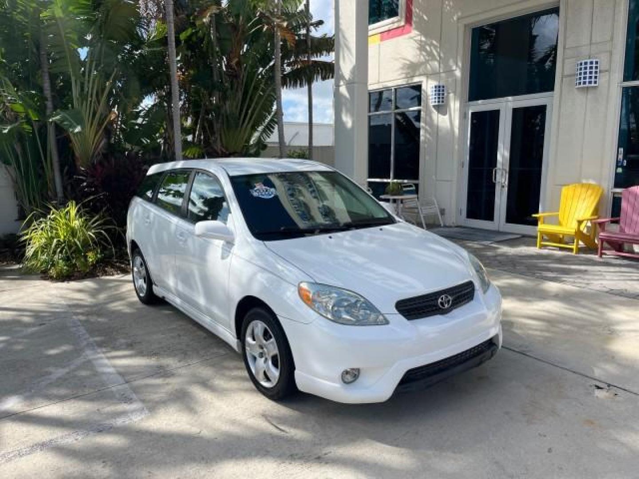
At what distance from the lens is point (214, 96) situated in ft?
35.8

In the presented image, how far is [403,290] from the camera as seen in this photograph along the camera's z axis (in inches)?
123

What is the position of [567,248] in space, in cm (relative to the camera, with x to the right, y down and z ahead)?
(403, 15, 802)

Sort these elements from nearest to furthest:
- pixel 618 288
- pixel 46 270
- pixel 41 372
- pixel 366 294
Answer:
pixel 366 294 < pixel 41 372 < pixel 618 288 < pixel 46 270

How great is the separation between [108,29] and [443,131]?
6.63 metres

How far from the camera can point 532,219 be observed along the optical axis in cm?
921

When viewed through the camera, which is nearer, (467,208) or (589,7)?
(589,7)

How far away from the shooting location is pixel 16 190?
9312mm

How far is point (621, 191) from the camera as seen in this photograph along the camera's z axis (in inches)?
305

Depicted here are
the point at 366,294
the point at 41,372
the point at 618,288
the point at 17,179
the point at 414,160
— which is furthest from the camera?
the point at 414,160

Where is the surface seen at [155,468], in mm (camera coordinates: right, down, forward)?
(-927, 1294, 2789)

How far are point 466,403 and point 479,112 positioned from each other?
7.75 meters

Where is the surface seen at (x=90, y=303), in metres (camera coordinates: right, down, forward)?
(-2.76, 0.77, 5.96)

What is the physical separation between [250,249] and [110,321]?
2.54m

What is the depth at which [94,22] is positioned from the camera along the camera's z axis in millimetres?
8164

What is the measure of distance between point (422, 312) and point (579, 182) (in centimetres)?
645

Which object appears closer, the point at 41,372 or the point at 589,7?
the point at 41,372

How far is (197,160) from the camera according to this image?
16.3 ft

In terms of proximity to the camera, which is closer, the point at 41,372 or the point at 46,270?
the point at 41,372

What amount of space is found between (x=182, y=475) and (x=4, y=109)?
856 cm

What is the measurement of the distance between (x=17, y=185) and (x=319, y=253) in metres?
8.17

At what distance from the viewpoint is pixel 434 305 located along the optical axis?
10.4ft

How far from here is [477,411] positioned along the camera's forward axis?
3.28 m
